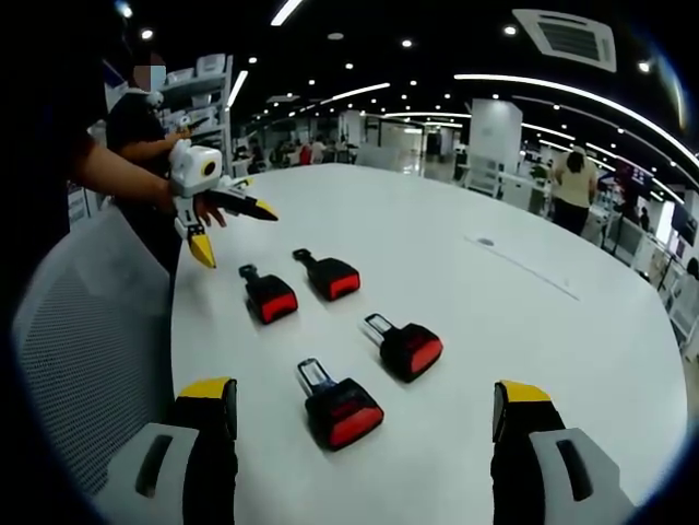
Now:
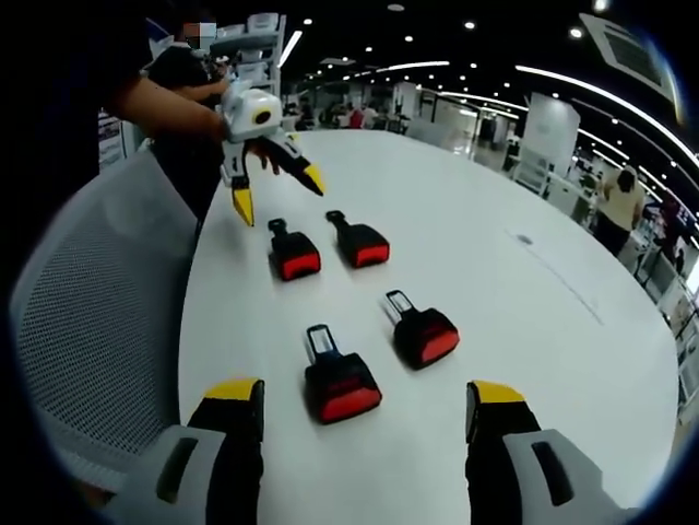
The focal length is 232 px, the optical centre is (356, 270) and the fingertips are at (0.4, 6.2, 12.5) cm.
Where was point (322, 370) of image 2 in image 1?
[321, 399]
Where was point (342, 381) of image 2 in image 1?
[342, 406]
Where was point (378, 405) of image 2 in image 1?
[382, 422]
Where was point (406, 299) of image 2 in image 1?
[385, 320]
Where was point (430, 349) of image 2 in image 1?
[418, 361]
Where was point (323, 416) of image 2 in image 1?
[332, 442]
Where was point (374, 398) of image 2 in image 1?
[376, 416]
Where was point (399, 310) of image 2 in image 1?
[380, 331]
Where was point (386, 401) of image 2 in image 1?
[388, 417]
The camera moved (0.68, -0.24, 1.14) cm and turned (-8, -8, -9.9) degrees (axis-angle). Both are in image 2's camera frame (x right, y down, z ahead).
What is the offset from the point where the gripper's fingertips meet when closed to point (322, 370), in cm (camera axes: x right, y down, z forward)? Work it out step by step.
Same point in image 1: (321, 399)
Lens distortion: too large to triangulate
Depth by eye ~ 16.4 cm
Right of the camera ~ -2.6 cm
Down from the camera ~ 7.6 cm
Offset = (right, down, depth) - fingertips = (-2.6, 7.6, 16.4) - (0.4, 6.2, 12.5) = (-3.0, 1.4, 3.9) cm
If I closed now, would that point be between the fingertips? no
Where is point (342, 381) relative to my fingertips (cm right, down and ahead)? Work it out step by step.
Same point in image 1: (342, 406)
Lens distortion: too large to triangulate
Depth by eye ~ 15.6 cm
Right of the camera ~ -1.0 cm
Down from the camera ~ 8.1 cm
Offset = (right, down, depth) - fingertips = (-1.0, 8.1, 15.6) - (0.4, 6.2, 12.5) = (-1.4, 1.9, 3.1) cm
If I closed now, would that point be between the fingertips? no
